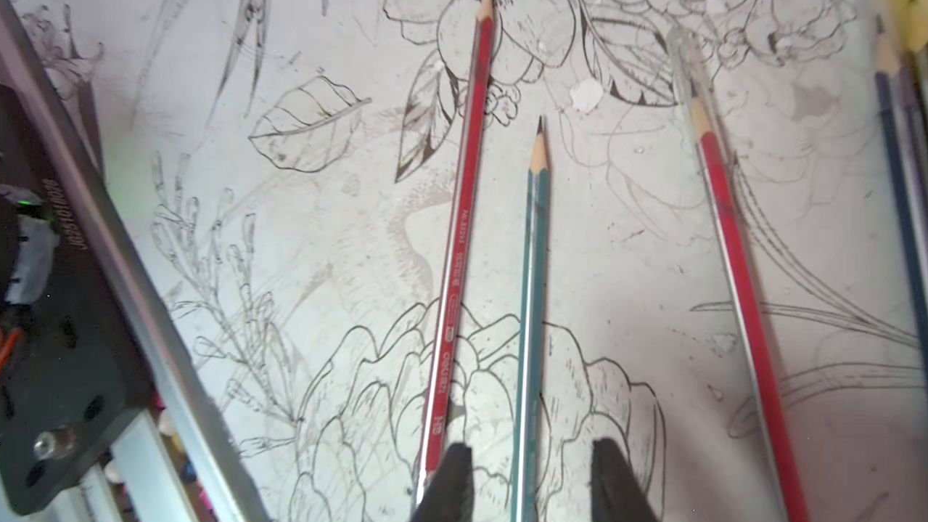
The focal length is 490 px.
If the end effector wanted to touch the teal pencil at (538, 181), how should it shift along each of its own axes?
0.2 centimeters to the right, 1.6 centimeters up and 9.1 centimeters forward, gripper frame.

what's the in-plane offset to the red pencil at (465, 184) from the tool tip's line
Needs 2.4 centimeters to the left and 1.2 centimeters up to point at the red pencil at (465, 184).

